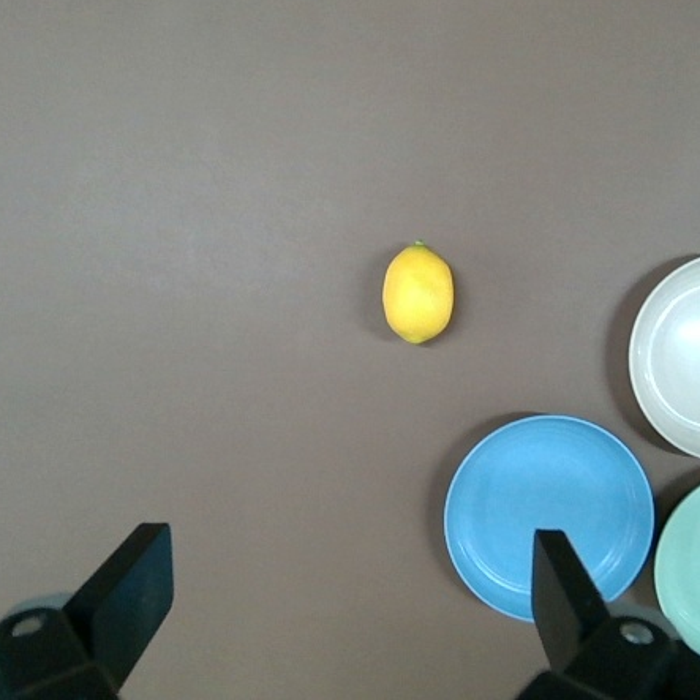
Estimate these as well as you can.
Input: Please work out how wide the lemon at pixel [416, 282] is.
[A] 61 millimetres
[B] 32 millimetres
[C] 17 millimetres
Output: [A]
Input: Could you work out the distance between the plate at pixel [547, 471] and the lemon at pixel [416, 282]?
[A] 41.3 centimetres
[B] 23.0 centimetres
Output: [B]
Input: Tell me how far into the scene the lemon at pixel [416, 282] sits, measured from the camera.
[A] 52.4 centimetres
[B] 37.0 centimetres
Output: [A]
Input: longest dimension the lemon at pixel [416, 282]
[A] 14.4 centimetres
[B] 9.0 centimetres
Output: [B]
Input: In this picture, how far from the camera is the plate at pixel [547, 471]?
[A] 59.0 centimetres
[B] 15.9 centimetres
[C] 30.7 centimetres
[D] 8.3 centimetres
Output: [A]
